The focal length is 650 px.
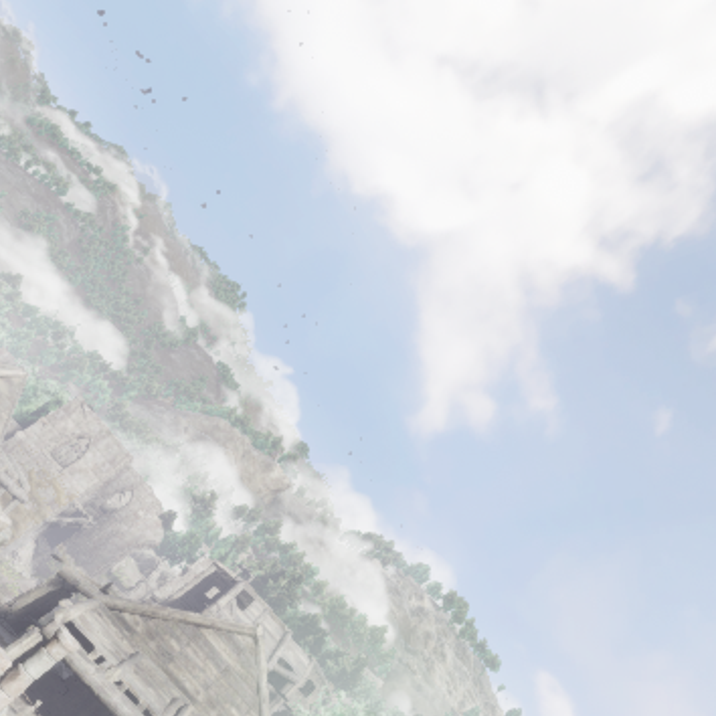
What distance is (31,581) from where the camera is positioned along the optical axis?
4878 cm

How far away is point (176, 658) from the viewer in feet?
67.3

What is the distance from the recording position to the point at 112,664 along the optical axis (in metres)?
18.1

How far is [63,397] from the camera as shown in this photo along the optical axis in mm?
58290

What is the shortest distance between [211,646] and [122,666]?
3.29 meters

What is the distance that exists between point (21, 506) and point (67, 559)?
80.2ft

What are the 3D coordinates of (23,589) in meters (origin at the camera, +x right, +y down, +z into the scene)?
(-22.86, 16.36, 45.01)

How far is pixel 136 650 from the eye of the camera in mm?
20127

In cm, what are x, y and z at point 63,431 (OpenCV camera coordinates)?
(-2135, 601, 4967)

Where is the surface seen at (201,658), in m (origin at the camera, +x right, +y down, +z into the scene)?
(-5.15, 10.04, 20.63)

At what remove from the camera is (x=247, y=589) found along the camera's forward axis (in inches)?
1668

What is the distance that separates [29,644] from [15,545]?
34181 mm

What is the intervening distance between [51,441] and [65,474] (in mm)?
2578

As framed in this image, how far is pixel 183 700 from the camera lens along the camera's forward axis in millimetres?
19678

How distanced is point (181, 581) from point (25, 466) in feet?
91.6

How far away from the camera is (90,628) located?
18926 millimetres

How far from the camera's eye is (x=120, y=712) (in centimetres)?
1742

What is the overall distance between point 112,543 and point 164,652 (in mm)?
54199
